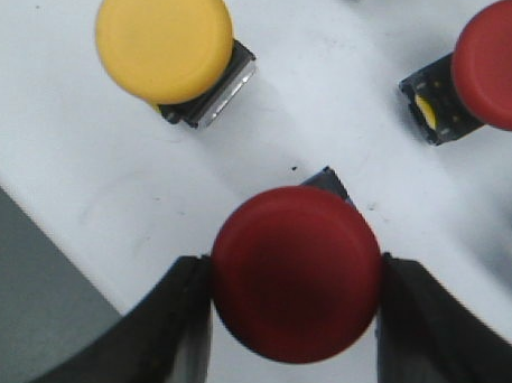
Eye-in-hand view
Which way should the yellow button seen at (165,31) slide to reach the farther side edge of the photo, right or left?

right

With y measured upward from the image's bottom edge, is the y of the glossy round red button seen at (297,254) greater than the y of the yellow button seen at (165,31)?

no

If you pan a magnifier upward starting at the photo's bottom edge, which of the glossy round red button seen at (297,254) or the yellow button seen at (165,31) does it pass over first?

the glossy round red button

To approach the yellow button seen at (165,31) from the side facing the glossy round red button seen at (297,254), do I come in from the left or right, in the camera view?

right

